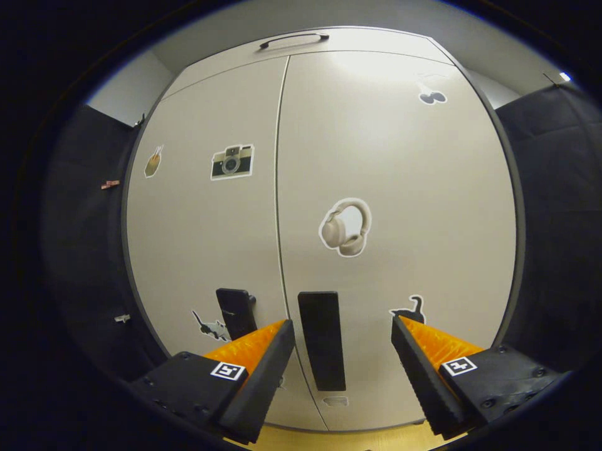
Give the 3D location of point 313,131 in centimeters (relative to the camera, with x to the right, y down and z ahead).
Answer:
(0.8, -10.2, 17.2)

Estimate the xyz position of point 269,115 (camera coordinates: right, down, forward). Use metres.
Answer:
(-0.039, -0.132, 0.184)

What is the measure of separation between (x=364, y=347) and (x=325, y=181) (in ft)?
0.606

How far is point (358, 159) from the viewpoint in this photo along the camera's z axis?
16.2cm

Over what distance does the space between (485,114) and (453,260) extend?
0.212 m

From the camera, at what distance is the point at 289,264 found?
0.573ft

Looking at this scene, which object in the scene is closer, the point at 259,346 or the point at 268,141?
the point at 259,346

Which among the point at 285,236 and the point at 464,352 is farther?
the point at 285,236

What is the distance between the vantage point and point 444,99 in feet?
0.458

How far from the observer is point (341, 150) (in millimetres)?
166

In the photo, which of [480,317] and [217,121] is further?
[217,121]

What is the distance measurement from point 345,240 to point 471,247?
123 mm

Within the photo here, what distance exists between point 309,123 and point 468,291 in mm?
248

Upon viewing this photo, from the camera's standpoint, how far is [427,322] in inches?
5.67

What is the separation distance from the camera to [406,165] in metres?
0.152

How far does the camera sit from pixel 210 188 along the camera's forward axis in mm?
197

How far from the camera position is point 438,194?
0.145 meters
